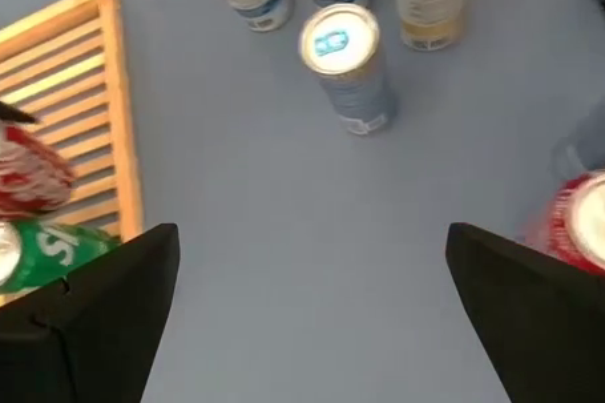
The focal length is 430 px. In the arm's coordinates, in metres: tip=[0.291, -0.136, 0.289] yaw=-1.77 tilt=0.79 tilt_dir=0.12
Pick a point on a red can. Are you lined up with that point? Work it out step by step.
Red can: at (4, 164)
Spot straight below the gripper: (390, 313)
Offset right in the picture ≈ -0.279 m
Offset up in the picture ≈ 0.109 m
Picture right, in the arm's axes = (cos(yaw), sin(yaw)) = (cos(-1.77), sin(-1.77)) = (-0.198, -0.980)
Picture up, in the arm's axes = (-sin(yaw), cos(yaw)) = (0.980, -0.198)
Move = offset right · picture right + offset up · picture up = -0.279 · (-0.198, -0.980) + 0.109 · (0.980, -0.198) = (0.162, 0.252) m
Goal = tip + move = (0.291, -0.136) + (0.162, 0.252) = (0.453, 0.116) m
Distance to move = √(0.162² + 0.252²) = 0.300 m
Lined up (within 0.02 m)? 0.300 ≥ 0.02, so no
